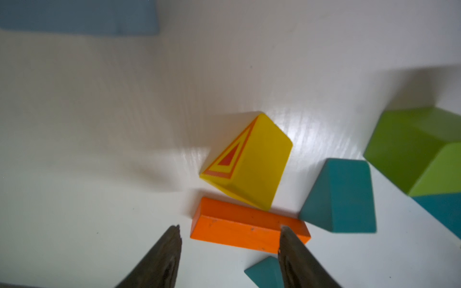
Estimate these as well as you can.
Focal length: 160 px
From what the wrist cam shows, up or down to be dead-on the yellow wedge at (252,162)?

For the fingers to point right at the yellow wedge at (252,162), the wrist-cam view says move up.

State whether the teal wedge at (341,197) appears left or right of the gripper.

The lateral correction needed for the teal wedge at (341,197) is to the right.

Which way and how far, horizontally and vertically, to line the fingers up with the green cube in metres?

The end effector points straight at the green cube after shifting 0.085 m to the right and 0.053 m up.

What distance along the pointing axis separates the jaws from the teal wedge at (341,197) in metres?

Projected onto the approach axis, the distance from the fingertips to the teal wedge at (341,197) comes to 0.012 m.

How far must the arm move sideways so the gripper is aligned with the orange bar in metres?

Seen from the wrist camera, the orange bar is offset from the fingertips by 0.005 m to the right.

Determine, in the wrist camera frame, whether the TCP must shift up or down to point straight at the teal wedge at (341,197).

To be aimed dead at the teal wedge at (341,197), I should move in my camera view up.

